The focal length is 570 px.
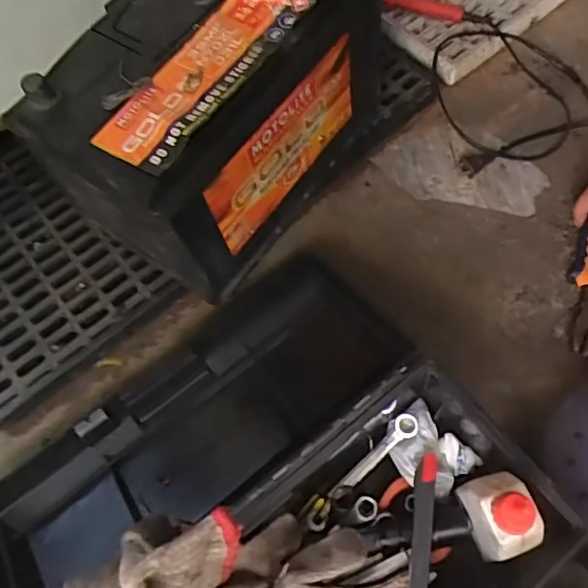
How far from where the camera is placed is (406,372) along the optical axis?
0.457m

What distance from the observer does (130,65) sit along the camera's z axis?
43.7 cm

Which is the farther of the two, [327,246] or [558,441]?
[327,246]

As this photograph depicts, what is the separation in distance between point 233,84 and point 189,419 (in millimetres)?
311

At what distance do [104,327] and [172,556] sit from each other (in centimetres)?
29.0

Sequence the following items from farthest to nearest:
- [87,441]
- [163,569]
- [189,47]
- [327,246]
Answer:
[327,246] > [87,441] > [189,47] > [163,569]

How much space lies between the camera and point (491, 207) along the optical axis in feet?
1.994

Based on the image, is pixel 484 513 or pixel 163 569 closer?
pixel 163 569

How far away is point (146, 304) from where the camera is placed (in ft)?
1.913

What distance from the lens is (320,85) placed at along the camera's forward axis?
49.7 cm

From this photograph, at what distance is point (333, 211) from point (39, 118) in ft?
1.022

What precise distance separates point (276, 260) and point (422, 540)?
0.309 metres

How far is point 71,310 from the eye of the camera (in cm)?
60.0

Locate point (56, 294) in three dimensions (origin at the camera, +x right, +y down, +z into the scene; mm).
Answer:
(-244, -1, 601)

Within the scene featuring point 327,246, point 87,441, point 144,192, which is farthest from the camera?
point 327,246

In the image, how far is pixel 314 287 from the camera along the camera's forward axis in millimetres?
579

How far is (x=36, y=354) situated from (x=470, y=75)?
1.906ft

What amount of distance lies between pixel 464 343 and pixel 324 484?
0.191m

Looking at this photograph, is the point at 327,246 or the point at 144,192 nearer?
the point at 144,192

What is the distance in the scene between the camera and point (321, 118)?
0.533 m

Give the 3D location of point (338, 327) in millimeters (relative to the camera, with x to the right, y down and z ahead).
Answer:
(44, 33, 563)

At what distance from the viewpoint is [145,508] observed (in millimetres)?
511

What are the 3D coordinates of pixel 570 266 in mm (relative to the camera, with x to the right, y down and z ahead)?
(287, -28, 571)
